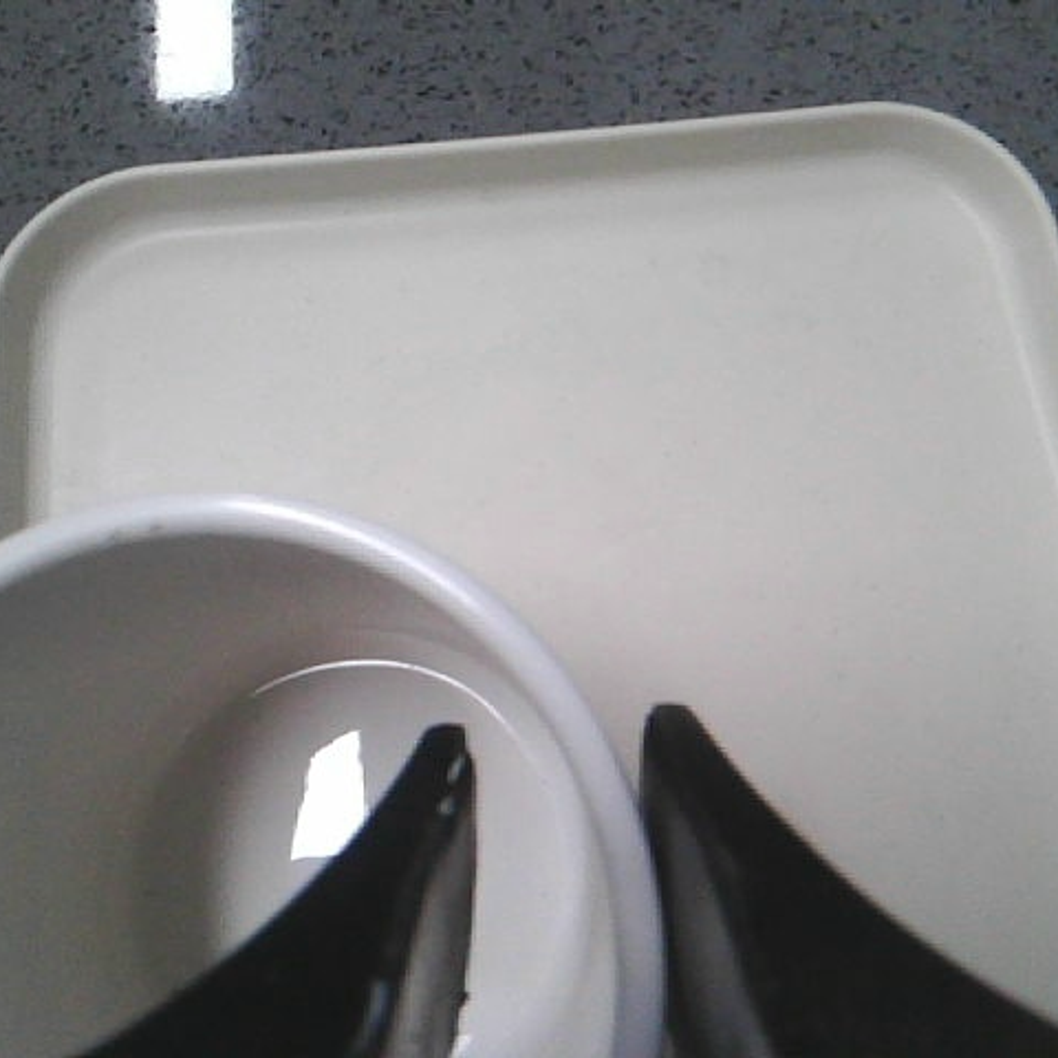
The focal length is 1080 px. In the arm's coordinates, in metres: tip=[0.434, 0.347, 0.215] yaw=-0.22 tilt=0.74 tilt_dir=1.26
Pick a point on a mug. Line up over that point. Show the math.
Mug: at (115, 728)
Where the gripper would land: (576, 801)
Error right in the image ≈ -0.063 m
Error up in the image ≈ 0.015 m
Image right, in the arm's axes = (cos(yaw), sin(yaw)) = (cos(-0.22), sin(-0.22)) = (0.976, -0.218)
Image up, in the arm's axes = (-sin(yaw), cos(yaw)) = (0.218, 0.976)
Move = error right × image right + error up × image up = -0.063 × (0.976, -0.218) + 0.015 × (0.218, 0.976) = (-0.058, 0.028) m
Goal = tip + move = (0.434, 0.347) + (-0.058, 0.028) = (0.376, 0.375) m
Length of the move = √((-0.058)² + 0.028²) = 0.064 m
Lined up before the move (within 0.02 m)? 0.064 ≥ 0.02, so no
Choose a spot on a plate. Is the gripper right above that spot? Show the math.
Plate: at (732, 397)
Where the gripper would land: (576, 801)
Error right in the image ≈ 0.042 m
Error up in the image ≈ 0.090 m
Image right, in the arm's axes = (cos(yaw), sin(yaw)) = (cos(-0.22), sin(-0.22)) = (0.976, -0.218)
Image up, in the arm's axes = (-sin(yaw), cos(yaw)) = (0.218, 0.976)
Move = error right × image right + error up × image up = 0.042 × (0.976, -0.218) + 0.090 × (0.218, 0.976) = (0.061, 0.079) m
Goal = tip + move = (0.434, 0.347) + (0.061, 0.079) = (0.495, 0.426) m
Length of the move = √(0.061² + 0.079²) = 0.100 m
Lined up (within 0.02 m)? 0.100 ≥ 0.02, so no
